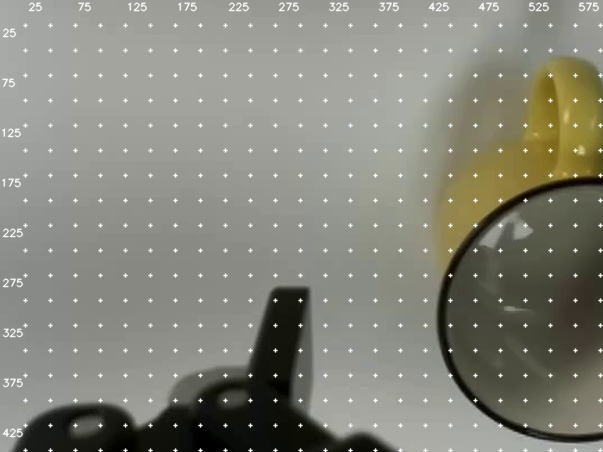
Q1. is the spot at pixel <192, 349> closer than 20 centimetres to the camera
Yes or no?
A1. no

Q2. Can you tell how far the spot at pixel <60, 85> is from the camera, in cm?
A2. approx. 34.1 centimetres

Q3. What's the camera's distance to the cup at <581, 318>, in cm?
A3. approx. 33.8 centimetres

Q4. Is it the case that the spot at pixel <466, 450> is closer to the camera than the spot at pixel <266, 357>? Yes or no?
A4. no

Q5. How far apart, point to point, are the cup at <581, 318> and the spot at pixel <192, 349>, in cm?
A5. approx. 17.1 centimetres

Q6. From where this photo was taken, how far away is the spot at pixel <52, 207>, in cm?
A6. approx. 36.0 centimetres

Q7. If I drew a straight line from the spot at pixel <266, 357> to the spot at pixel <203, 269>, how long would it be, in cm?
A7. approx. 23.5 centimetres

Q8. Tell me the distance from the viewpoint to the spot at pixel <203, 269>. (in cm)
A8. approx. 36.3 centimetres

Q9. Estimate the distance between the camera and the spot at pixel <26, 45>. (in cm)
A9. approx. 33.7 centimetres

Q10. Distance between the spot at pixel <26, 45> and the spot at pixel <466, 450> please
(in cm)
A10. approx. 25.9 centimetres

